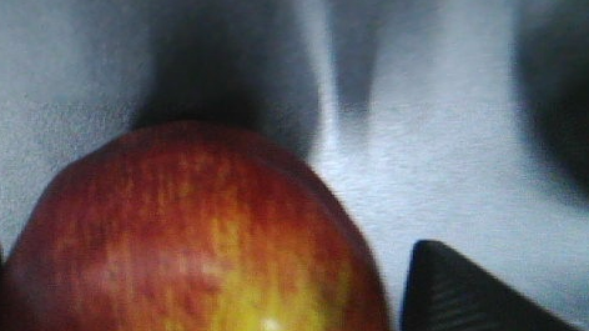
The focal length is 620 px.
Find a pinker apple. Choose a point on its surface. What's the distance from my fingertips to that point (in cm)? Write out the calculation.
Where the fingertips would meet: at (203, 292), depth ≈ 12.0 cm
Pinker apple: at (191, 301), depth ≈ 8.7 cm
Ahead = object depth − fingertip depth = 8.7 − 12.0 = -3.3 cm
Right of the fingertips ≈ -0.2 cm
Down from the fingertips ≈ -0.7 cm
Straight-line distance = √(ahead² + right² + down²) = √((-3.3)² + (-0.2)² + (-0.7)²) = 3.4 cm
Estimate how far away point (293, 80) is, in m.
0.141
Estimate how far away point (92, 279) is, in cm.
9.2
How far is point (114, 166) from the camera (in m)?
0.107
